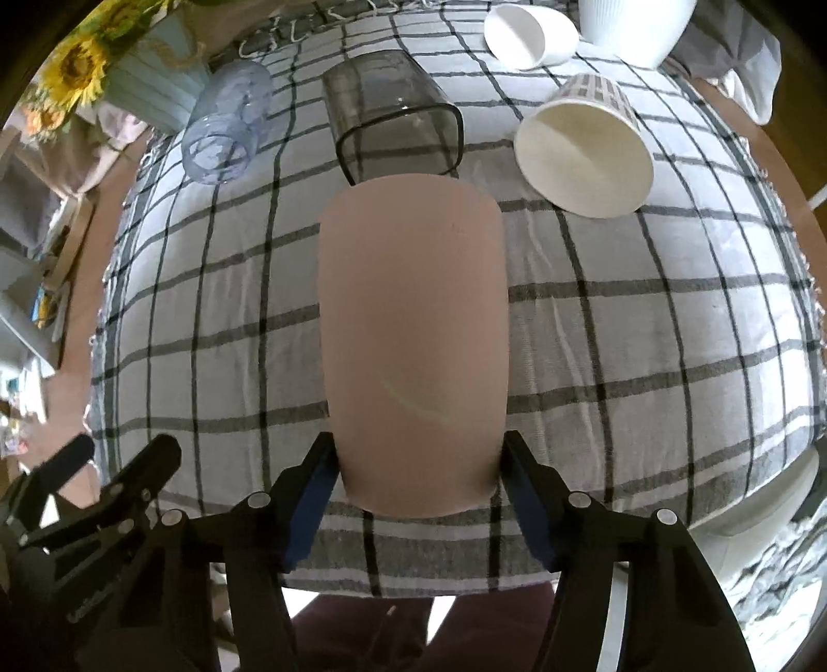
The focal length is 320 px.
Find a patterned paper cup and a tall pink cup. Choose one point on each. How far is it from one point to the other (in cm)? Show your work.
Patterned paper cup: at (584, 154), depth ≈ 12.6 cm
Tall pink cup: at (413, 331), depth ≈ 8.8 cm
Offset in the image plane ≈ 13.2 cm
Depth offset = 12.6 - 8.8 = 3.8 cm
Distance = √(offset in the image plane² + depth offset²) = √(13.2² + 3.8²) = 13.7 cm
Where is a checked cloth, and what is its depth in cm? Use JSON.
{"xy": [645, 331], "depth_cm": 13.9}
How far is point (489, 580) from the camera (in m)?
0.129
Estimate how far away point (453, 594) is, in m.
0.130
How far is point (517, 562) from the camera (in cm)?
12.9
